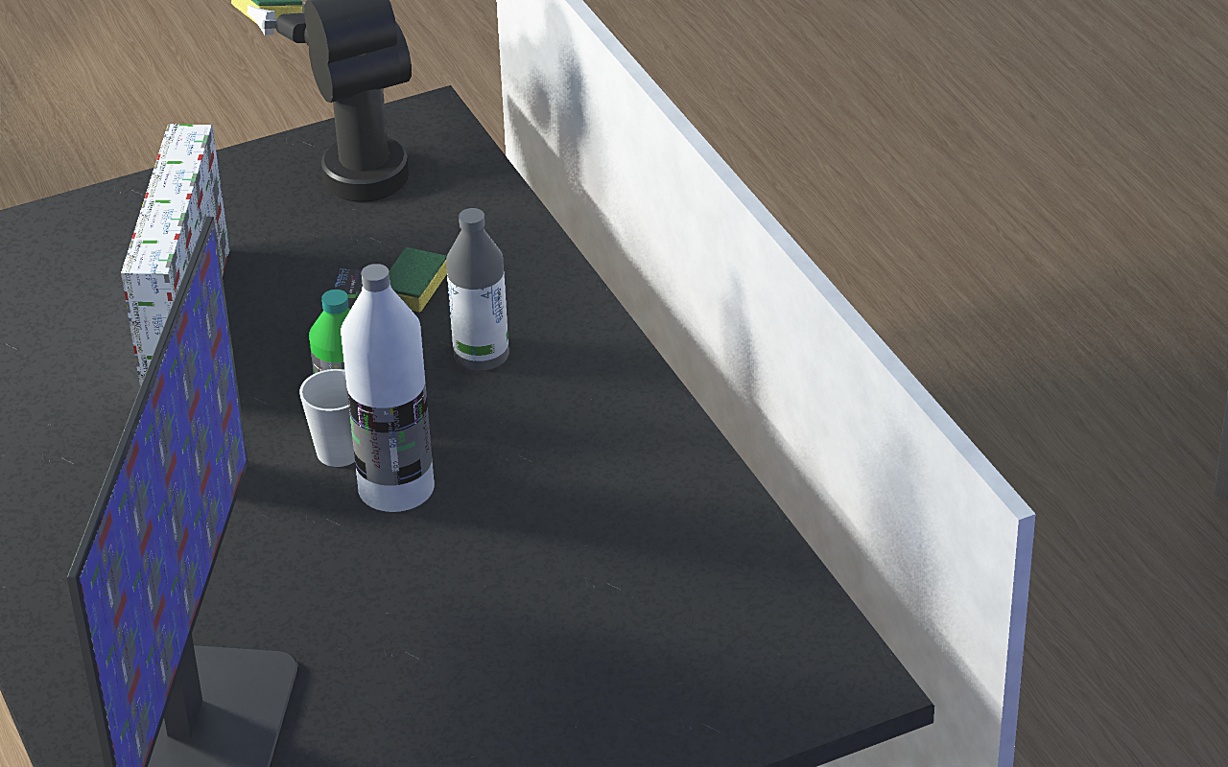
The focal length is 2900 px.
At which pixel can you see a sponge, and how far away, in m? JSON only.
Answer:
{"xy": [417, 276], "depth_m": 3.610}

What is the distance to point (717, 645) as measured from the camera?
313.6 centimetres

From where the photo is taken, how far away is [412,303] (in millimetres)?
3594

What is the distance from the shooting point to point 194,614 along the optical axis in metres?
2.981

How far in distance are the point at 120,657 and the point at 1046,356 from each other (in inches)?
85.15

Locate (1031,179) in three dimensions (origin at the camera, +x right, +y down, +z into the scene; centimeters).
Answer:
(70.5, -34.4, 489.4)

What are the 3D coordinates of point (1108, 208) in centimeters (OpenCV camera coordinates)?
(82.3, -29.1, 482.5)

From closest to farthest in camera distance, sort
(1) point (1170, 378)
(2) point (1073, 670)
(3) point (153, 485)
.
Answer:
1. (3) point (153, 485)
2. (2) point (1073, 670)
3. (1) point (1170, 378)

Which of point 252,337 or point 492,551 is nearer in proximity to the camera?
point 492,551

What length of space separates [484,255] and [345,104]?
411 millimetres

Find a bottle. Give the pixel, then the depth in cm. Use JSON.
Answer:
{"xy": [477, 296], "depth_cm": 343.8}

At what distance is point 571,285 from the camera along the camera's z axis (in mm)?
3636

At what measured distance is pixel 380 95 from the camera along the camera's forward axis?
3.729m

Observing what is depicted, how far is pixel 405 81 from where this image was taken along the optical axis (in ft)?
12.561

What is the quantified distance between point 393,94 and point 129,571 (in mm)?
2511

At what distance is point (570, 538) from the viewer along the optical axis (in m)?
3.274

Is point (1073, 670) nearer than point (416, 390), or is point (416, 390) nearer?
point (416, 390)

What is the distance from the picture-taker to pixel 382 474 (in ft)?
10.766

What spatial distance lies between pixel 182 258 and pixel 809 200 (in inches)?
65.68
